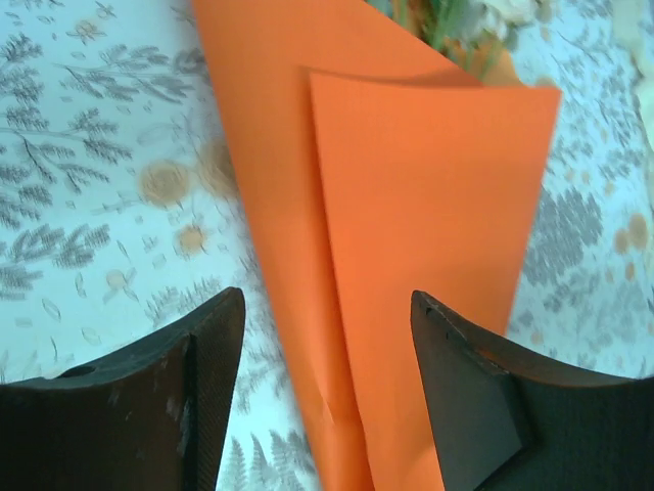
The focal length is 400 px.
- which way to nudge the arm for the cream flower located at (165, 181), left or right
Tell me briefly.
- Left, no doubt.
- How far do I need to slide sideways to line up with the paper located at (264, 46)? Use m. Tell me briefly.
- About 0.038 meters to the left, I think.
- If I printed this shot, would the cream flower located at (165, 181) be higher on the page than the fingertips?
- Yes.
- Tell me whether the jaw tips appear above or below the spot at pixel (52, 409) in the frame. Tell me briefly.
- In the frame, the jaw tips are above the spot at pixel (52, 409).
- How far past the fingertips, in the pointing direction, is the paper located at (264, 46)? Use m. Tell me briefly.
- Roughly 0.155 meters.
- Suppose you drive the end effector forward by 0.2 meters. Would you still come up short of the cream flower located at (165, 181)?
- No.
